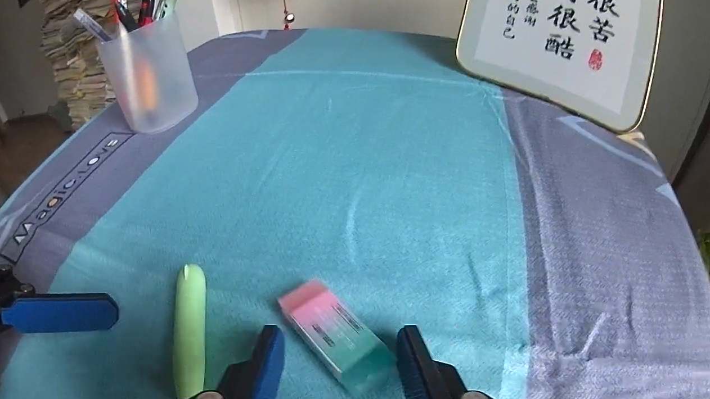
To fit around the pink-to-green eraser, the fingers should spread 2.1 cm.
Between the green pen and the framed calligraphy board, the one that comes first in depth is the green pen.
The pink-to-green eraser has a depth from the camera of 12.4 cm.
